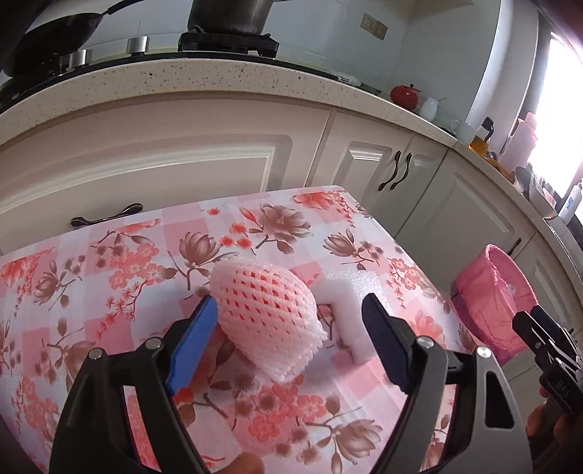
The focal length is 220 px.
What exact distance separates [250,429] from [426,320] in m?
0.256

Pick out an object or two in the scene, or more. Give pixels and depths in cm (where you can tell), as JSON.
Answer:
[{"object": "pink foam fruit net", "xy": [267, 315]}, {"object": "flowered tablecloth", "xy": [120, 262], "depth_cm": 20.4}]

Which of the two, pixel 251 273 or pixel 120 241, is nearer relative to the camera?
pixel 251 273

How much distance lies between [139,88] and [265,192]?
25.3 cm

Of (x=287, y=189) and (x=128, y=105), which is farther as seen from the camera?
(x=287, y=189)

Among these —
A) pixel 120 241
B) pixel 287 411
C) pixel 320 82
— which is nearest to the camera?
pixel 287 411

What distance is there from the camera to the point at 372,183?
1.802 ft

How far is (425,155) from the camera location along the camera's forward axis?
584 millimetres

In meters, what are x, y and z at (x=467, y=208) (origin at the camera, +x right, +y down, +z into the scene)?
(0.635, -0.115, 0.614)

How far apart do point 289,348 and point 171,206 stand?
28.3 centimetres

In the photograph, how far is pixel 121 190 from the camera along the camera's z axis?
9.67 inches

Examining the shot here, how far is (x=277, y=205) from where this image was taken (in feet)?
1.139

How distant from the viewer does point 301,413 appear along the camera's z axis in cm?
15.3

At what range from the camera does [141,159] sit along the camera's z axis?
9.34 inches

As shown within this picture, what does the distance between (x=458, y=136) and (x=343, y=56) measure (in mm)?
615

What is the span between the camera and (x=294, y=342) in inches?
5.32

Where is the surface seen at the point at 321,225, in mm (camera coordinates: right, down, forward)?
(48, -22, 339)

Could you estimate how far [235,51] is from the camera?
335mm
